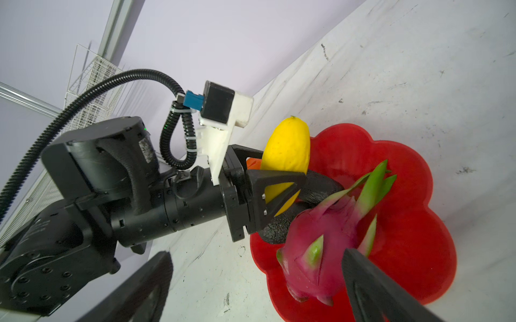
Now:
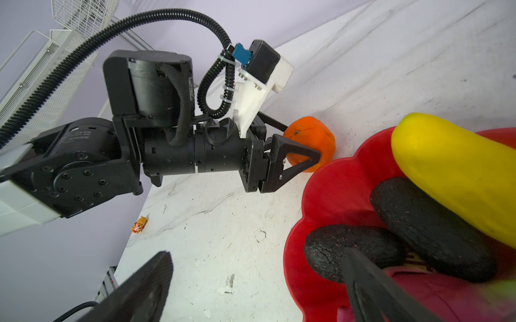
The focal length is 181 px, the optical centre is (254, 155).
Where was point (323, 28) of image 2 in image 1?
[254, 98]
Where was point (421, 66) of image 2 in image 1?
[304, 107]
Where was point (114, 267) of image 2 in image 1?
out of view
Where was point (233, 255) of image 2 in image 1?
[225, 277]
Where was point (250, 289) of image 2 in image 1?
[241, 296]
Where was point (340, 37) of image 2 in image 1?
[263, 101]
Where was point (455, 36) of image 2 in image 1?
[314, 87]
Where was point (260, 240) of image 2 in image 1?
[241, 254]
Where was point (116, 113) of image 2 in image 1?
moved
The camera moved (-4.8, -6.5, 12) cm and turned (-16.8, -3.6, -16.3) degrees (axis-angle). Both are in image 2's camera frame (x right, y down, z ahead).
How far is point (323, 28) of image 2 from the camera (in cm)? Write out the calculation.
In image 1: (254, 98)
Lens distortion: small, but non-square pixels can throw off triangulation
Depth by eye ≈ 40.7 cm
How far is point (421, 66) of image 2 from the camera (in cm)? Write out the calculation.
In image 1: (304, 107)
Lens distortion: small, but non-square pixels can throw off triangulation
Depth by eye ≈ 24.7 cm
